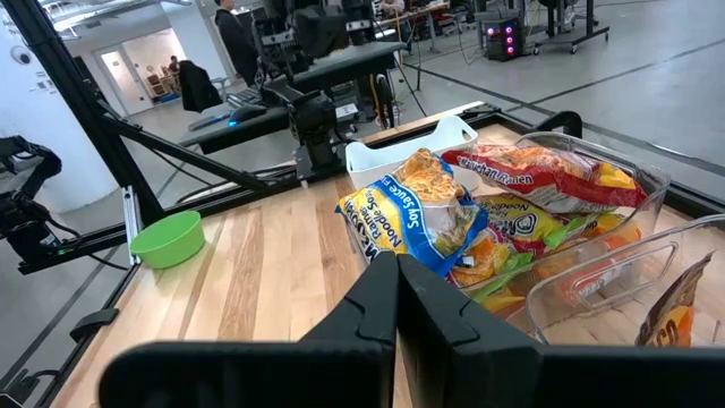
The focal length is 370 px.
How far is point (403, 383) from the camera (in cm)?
31.4
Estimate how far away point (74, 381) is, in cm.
42.5
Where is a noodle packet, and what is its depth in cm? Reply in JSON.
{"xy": [570, 183], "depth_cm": 27.7}
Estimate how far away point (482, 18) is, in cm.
503.7
